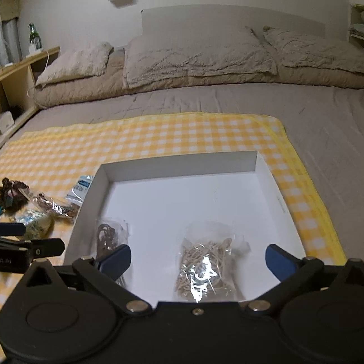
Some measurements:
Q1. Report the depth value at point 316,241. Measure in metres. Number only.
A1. 0.271

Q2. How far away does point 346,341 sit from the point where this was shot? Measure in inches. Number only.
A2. 1.1

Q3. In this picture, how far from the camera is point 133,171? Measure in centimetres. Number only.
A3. 41.1

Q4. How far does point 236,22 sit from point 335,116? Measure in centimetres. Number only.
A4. 83.8

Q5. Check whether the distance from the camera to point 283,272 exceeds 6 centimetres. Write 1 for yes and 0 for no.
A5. 1

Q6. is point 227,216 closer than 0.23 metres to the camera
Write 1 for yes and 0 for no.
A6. 0

